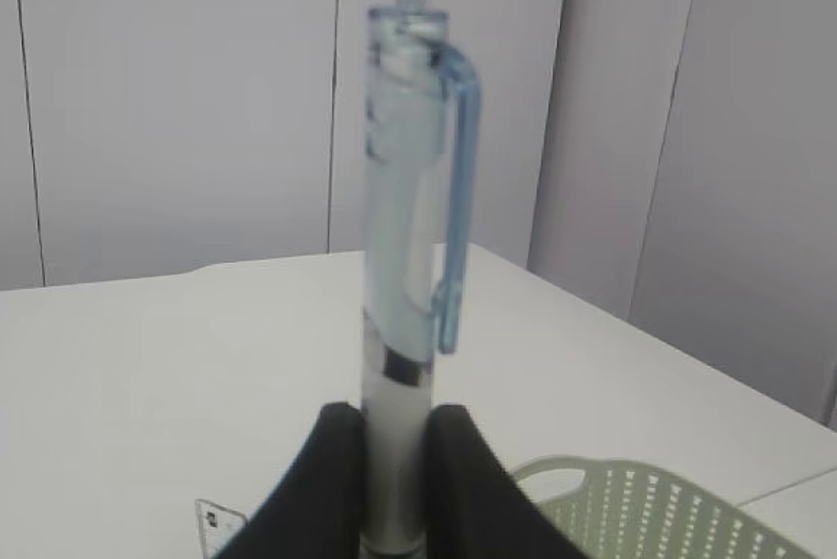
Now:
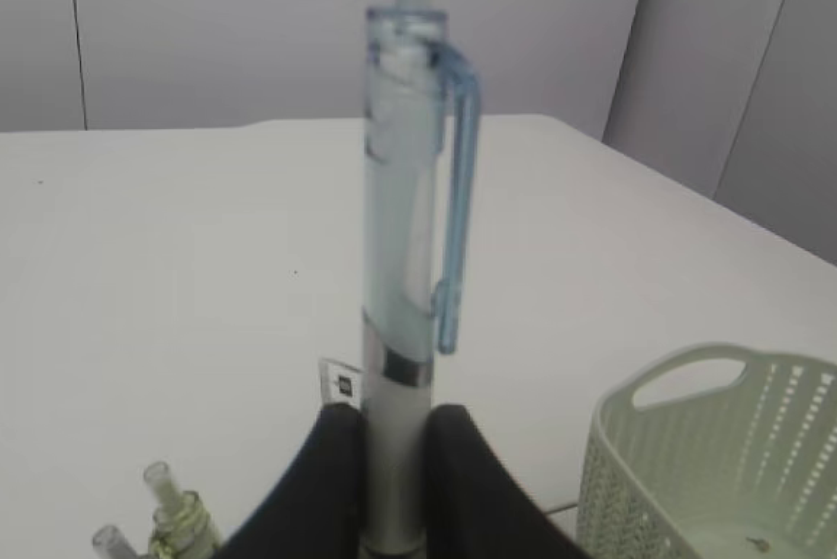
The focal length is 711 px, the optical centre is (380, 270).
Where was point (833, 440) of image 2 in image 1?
[666, 531]
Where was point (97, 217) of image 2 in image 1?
[50, 370]
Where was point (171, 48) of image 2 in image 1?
[123, 207]
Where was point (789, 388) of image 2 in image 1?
[627, 489]
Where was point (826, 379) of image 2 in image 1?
[652, 480]
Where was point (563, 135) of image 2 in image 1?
[483, 261]
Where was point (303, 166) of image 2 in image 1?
[243, 307]
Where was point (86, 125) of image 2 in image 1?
[44, 284]
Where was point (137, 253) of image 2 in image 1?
[84, 402]
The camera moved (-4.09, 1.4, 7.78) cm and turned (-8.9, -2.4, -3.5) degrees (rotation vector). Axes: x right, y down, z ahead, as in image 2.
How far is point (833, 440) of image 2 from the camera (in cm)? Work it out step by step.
Same point in image 1: (666, 531)
Lens distortion: small
Corrected for the turn = (666, 531) rotated by (8.9, 2.4, 3.5) degrees = (675, 432)
Disparity in x = 675 − 833 = -158 px
Pixels from centre = 675 − 380 = 295 px
Depth = (focal length × move right − pixels from centre × move ahead) ÷ disparity = (711 × (-4.09) − 295 × 7.78) ÷ (-158) = (-2907.99 − 2295.1) ÷ (-158) = -5203.09 ÷ (-158) = 32.9 cm
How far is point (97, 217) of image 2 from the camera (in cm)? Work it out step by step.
Same point in image 1: (50, 370)
Lens distortion: small
Corrected for the turn = (50, 370) rotated by (8.9, 2.4, 3.5) degrees = (86, 239)
Disparity in y = 239 − 217 = 22 px
Pixels from centre = 239 − 270 = -31 px
Depth = (focal length × move down − pixels from centre × move ahead) ÷ disparity = (711 × 1.4 − (-31) × 7.78) ÷ 22 = (995.4 − (-241.18)) ÷ 22 = 1236.58 ÷ 22 = 56.2 cm
